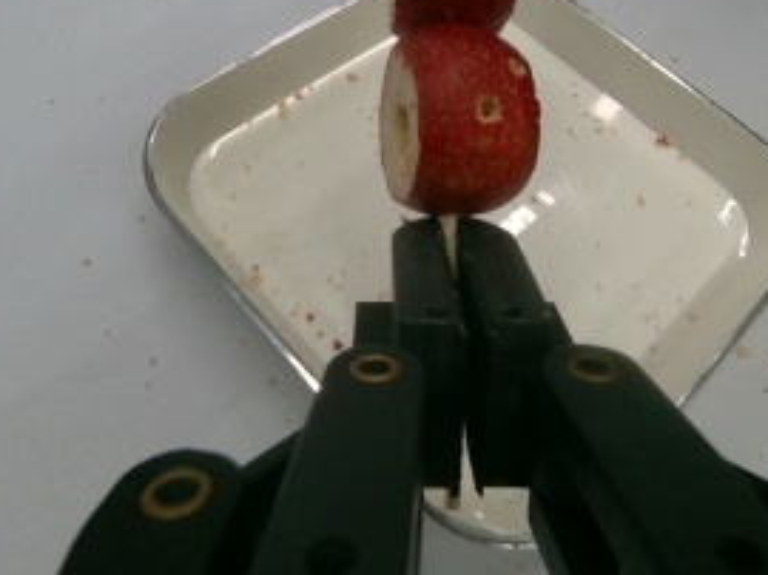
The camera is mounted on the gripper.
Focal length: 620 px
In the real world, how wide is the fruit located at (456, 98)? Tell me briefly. Close to 2.6 centimeters.
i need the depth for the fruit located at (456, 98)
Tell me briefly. About 8.7 centimeters from the camera.
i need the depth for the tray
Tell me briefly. It's 18.9 centimeters away.
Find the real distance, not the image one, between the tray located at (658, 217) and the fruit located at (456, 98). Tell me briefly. Approximately 12.7 centimeters.
